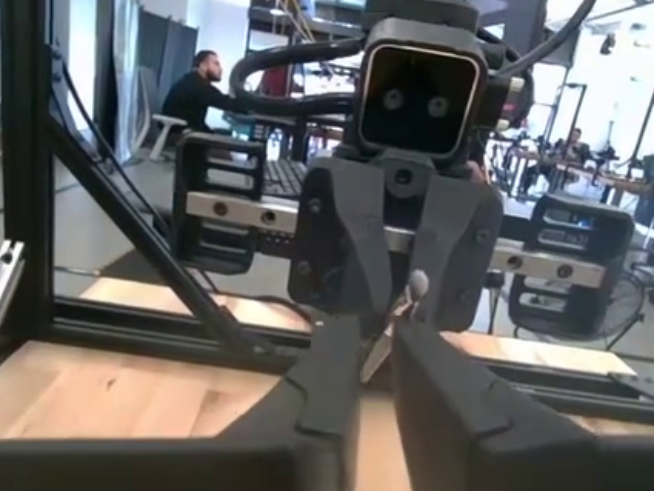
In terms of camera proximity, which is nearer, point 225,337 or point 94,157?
point 94,157

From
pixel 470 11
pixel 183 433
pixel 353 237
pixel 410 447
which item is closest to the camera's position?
pixel 410 447

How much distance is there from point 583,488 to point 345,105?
0.706ft

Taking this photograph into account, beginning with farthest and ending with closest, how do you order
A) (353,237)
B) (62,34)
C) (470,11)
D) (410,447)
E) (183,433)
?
(62,34) > (183,433) > (470,11) > (353,237) > (410,447)

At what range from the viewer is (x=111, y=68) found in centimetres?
487.5

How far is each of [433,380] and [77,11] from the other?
5.62m

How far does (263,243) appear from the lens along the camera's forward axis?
0.21 meters

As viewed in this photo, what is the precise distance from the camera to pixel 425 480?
0.08 meters

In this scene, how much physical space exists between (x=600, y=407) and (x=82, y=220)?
338.7 centimetres

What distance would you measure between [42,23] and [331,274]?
1.334ft

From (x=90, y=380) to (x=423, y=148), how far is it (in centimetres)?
40.9

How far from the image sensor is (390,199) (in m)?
0.20

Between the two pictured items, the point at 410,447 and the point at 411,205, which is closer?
the point at 410,447

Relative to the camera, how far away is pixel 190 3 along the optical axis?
481.4 cm

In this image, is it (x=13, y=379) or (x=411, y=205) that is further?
(x=13, y=379)

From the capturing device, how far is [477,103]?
0.20m

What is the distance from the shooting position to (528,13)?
0.74 metres

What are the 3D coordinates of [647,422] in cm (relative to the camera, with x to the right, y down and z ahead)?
(36.7, 20.3, 56.2)

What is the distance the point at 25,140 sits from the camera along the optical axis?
461 millimetres

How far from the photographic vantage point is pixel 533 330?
0.21 m

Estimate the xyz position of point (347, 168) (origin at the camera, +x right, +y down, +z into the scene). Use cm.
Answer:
(0.7, -2.8, 18.4)

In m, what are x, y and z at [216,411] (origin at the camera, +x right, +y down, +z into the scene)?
(-0.102, 0.154, 0.461)

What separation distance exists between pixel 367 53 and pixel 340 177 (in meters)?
0.05
